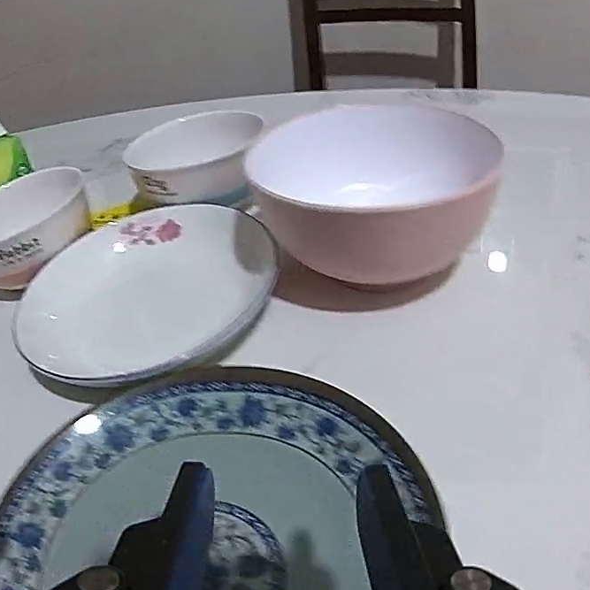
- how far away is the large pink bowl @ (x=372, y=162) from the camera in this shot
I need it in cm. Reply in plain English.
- The large pink bowl @ (x=372, y=162) sits 35.7cm from the camera.
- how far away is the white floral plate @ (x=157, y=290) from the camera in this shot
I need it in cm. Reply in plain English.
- The white floral plate @ (x=157, y=290) sits 36.2cm from the camera.
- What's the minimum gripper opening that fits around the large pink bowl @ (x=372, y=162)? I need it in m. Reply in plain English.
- From the image, the width of the large pink bowl @ (x=372, y=162) is estimated at 0.121m.
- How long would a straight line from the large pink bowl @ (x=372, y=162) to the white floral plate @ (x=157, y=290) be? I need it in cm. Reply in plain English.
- The segment joining the large pink bowl @ (x=372, y=162) and the white floral plate @ (x=157, y=290) has a length of 17.2cm.
